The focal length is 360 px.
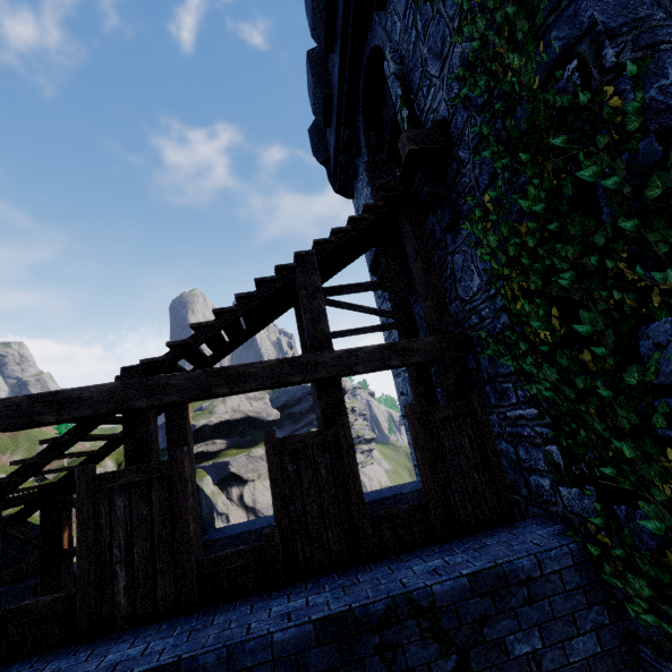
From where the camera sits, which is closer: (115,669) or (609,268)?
(609,268)

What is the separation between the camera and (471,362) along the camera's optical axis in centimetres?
589

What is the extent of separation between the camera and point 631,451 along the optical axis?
2.98 m

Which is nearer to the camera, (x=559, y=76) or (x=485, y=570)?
(x=559, y=76)

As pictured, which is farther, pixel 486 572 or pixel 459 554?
pixel 459 554

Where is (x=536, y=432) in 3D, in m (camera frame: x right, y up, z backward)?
(2.48, -1.18, -4.48)

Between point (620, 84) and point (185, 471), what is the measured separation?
18.0ft

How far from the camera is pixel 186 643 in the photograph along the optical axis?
11.0 ft

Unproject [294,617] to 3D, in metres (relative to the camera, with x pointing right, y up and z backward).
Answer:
(-0.39, -2.61, -3.44)

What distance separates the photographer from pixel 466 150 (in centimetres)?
490

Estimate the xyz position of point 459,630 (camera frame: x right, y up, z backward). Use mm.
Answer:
(1146, -2725, -3416)

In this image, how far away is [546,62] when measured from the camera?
3.27 metres

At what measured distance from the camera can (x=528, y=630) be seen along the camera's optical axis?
11.5 feet

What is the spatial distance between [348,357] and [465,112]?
12.1ft

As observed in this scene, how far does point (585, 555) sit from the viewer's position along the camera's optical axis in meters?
3.74

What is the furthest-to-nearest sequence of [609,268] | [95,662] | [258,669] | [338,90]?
[338,90] → [95,662] → [258,669] → [609,268]

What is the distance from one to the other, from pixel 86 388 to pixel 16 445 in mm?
97417

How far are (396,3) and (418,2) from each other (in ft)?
3.75

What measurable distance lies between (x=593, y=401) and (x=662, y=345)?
2.54 feet

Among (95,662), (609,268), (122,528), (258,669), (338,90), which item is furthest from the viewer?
(338,90)

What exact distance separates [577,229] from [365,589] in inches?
156

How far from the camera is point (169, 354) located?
519 cm

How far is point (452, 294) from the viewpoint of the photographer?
615cm
